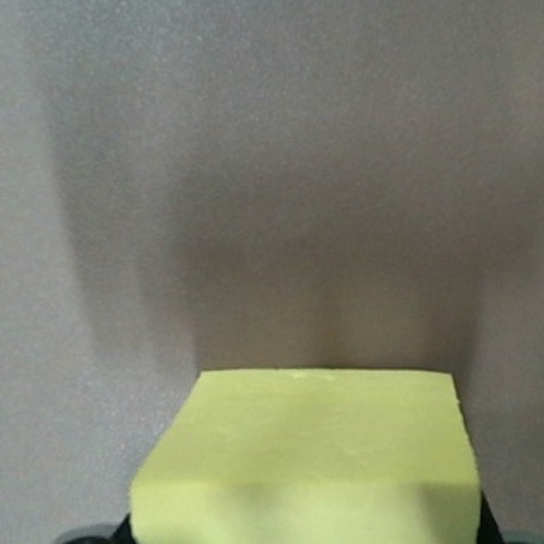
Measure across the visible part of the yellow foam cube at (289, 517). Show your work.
True size ≈ 5.9 cm
Opposite edges: (132, 517), (477, 517)
Size in pixels = 477 − 132 = 345 px
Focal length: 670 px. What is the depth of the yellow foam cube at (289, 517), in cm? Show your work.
Distance = focal length × true size / size in pixels = 670 × 5.9 / 345 = 11.5 cm
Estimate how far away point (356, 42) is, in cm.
15.1
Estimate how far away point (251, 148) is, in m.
0.155
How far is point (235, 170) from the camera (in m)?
0.156
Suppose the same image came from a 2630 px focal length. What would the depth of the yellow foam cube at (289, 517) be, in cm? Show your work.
Distance = focal length × true size / size in pixels = 2630 × 5.9 / 345 = 45.0 cm
